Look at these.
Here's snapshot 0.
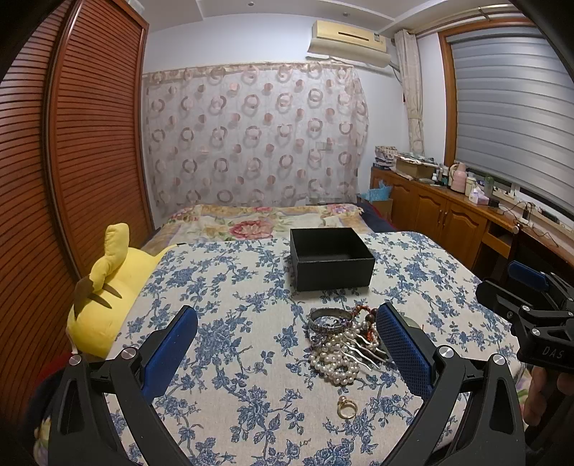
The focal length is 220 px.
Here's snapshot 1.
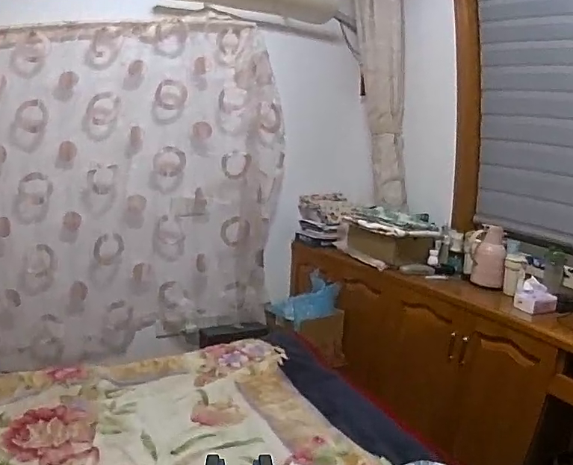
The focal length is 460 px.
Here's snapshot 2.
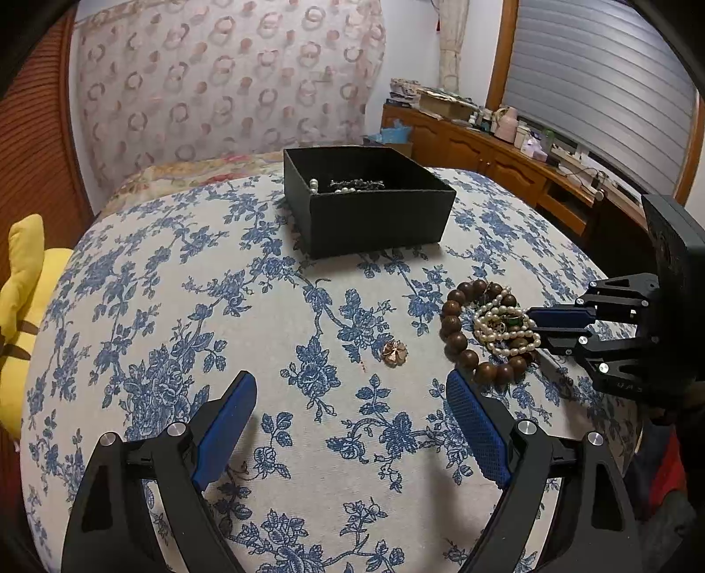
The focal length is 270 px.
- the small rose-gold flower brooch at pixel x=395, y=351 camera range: 158 millimetres
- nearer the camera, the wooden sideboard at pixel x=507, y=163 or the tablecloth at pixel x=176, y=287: the tablecloth
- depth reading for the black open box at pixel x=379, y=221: 204 millimetres
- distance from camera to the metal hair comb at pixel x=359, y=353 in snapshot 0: 234 millimetres
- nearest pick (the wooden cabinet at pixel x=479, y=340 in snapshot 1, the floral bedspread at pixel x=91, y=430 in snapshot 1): the floral bedspread
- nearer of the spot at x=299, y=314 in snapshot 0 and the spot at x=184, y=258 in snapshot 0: the spot at x=299, y=314 in snapshot 0
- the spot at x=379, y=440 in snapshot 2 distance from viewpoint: 122 millimetres
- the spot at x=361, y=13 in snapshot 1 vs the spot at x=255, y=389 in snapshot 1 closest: the spot at x=255, y=389 in snapshot 1
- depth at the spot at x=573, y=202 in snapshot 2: 954 millimetres
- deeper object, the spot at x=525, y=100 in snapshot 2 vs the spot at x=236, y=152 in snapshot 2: the spot at x=236, y=152 in snapshot 2
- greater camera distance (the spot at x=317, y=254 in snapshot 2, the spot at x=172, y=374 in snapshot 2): the spot at x=317, y=254 in snapshot 2
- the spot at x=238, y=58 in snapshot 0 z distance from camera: 1555 millimetres
